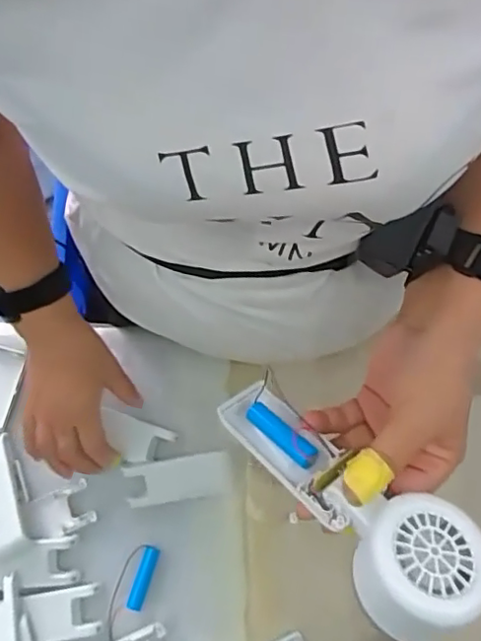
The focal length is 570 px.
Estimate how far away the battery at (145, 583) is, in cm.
50.0
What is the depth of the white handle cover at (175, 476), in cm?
52.9
